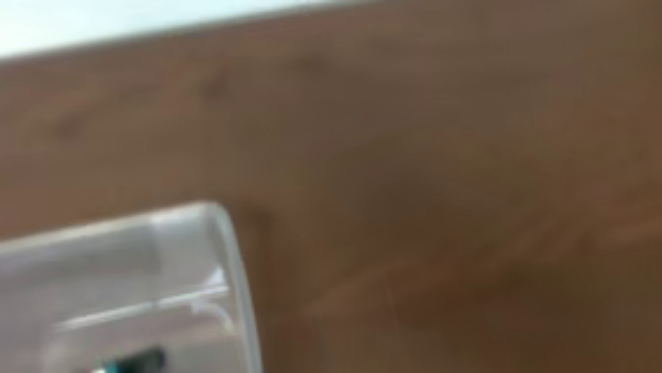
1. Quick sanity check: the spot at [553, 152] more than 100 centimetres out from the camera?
no
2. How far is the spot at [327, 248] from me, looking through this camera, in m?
0.625 metres
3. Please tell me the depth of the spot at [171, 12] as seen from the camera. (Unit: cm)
77.1 centimetres
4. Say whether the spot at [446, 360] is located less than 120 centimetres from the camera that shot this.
yes
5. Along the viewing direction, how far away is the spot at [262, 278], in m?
0.612 metres
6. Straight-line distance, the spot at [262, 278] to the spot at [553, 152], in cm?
27.8 centimetres
